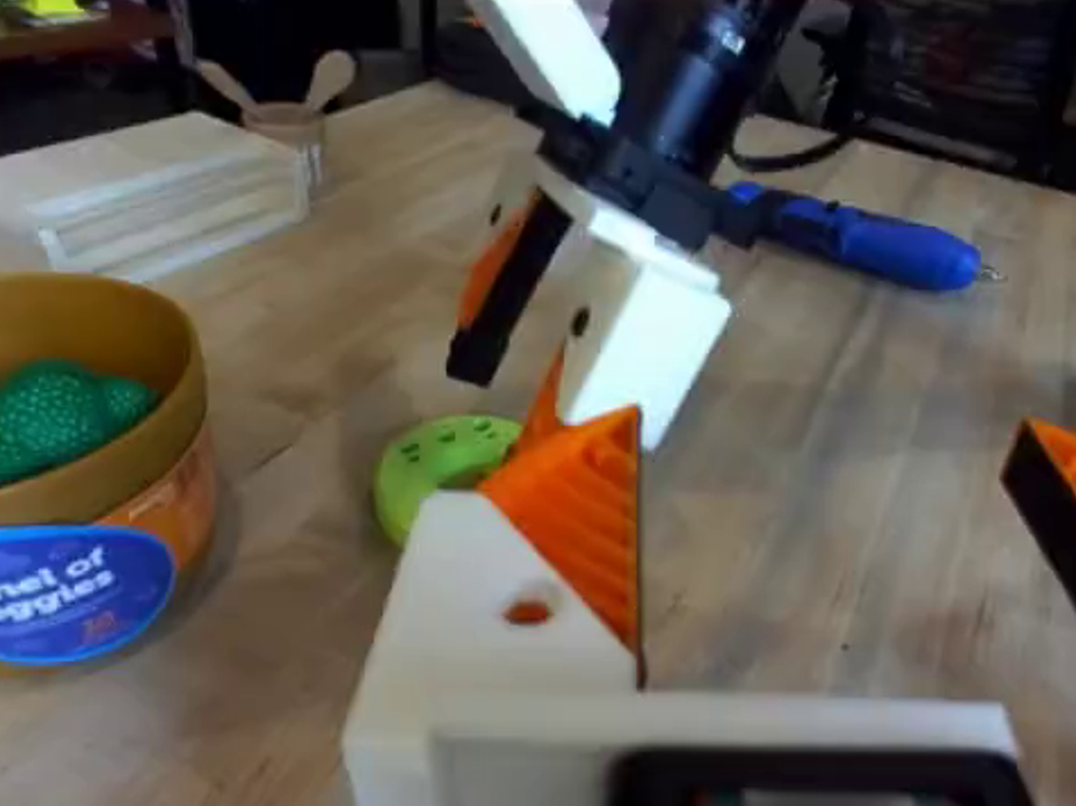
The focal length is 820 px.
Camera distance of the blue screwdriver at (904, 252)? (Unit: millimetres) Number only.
621
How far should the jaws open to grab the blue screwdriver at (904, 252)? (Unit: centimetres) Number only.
4.3
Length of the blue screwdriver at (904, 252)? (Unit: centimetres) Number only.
20.3
